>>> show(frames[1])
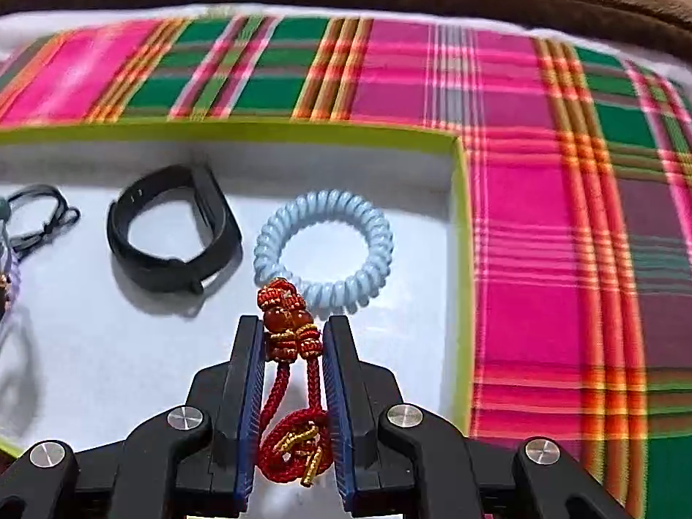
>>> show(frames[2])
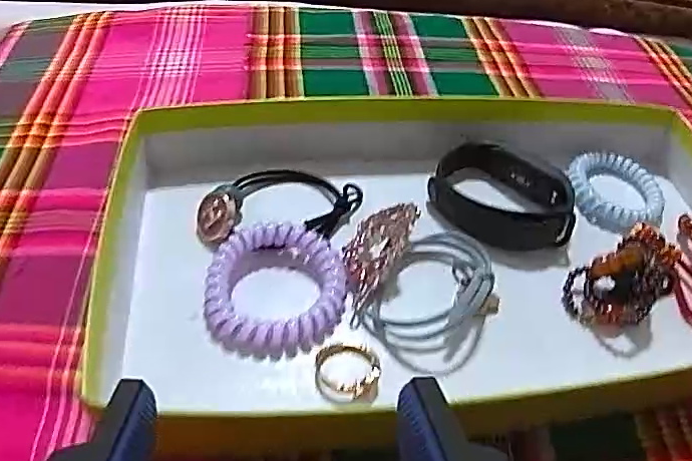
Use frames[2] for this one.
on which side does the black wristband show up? right
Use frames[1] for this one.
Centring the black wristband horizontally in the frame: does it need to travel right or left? right
